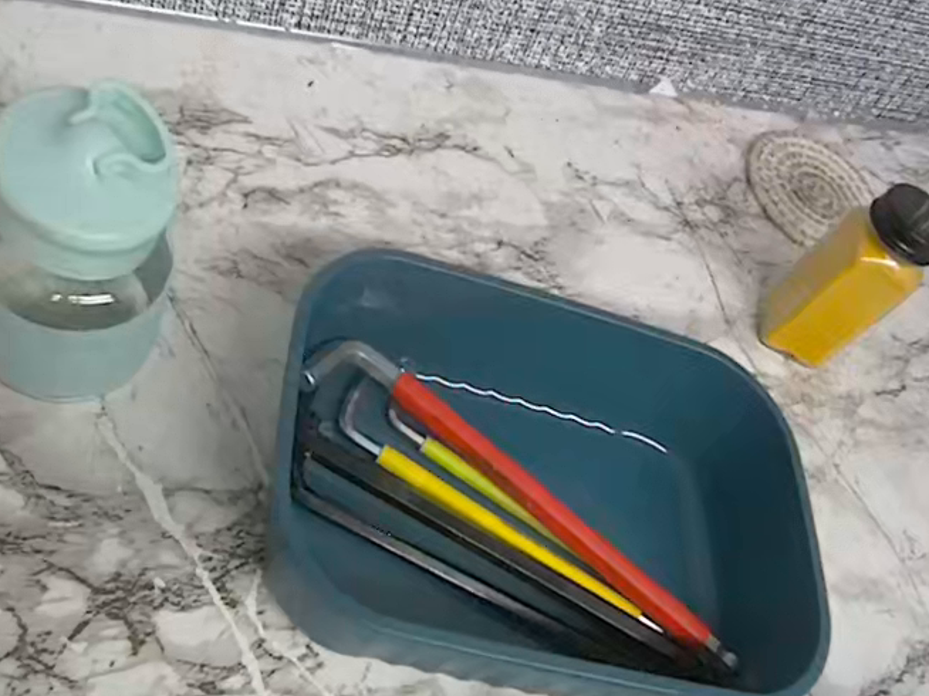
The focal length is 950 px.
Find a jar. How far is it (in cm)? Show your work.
Pixel: (64, 267)
Opposite edges: (53, 400), (80, 87)
Apparent size = √((80 - 53)² + (400 - 87)²) = 314 px
True size ≈ 11.4 cm
Distance from the camera = focal length × true size / apparent size = 950 × 11.4 / 314 = 34.5 cm
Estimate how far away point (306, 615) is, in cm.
35.9
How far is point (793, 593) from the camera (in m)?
0.42
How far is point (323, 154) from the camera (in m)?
0.51
